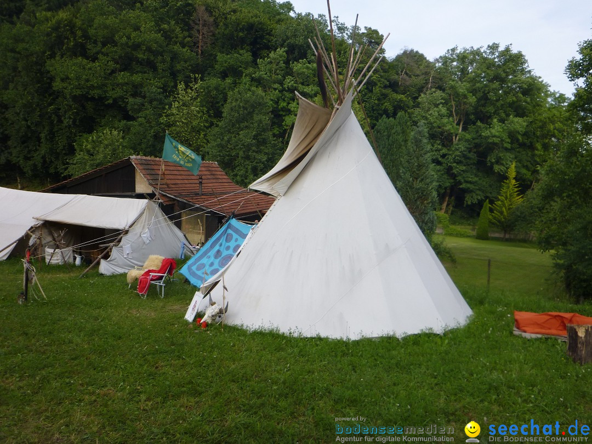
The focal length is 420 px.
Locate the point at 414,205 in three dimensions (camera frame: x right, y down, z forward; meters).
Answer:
(5.10, -0.69, 18.14)

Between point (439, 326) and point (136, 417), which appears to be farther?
point (439, 326)

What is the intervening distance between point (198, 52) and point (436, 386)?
140 ft

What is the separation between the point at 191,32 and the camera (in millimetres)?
42031

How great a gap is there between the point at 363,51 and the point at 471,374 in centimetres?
652

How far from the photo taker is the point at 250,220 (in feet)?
65.9

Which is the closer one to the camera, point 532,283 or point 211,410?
point 211,410

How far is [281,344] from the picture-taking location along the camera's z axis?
6.86 meters

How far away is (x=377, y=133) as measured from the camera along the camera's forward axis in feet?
93.8

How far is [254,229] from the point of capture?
905 cm

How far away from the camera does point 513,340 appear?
280 inches

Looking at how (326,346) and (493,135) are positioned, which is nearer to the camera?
(326,346)

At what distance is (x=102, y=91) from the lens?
33469mm

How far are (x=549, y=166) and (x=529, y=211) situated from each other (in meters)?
20.4

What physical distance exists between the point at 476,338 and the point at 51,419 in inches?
249

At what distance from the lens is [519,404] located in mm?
5164

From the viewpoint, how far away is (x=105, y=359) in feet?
21.0

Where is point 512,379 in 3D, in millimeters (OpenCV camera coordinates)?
(2929, 2122, 5707)

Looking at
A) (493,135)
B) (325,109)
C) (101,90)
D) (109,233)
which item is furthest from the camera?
(493,135)

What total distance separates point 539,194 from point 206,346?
534 inches

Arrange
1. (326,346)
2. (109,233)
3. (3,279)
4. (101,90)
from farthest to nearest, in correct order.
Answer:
(101,90) → (109,233) → (3,279) → (326,346)

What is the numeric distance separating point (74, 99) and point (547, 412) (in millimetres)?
37523

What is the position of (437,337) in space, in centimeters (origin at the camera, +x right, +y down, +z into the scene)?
(236, 194, 706)
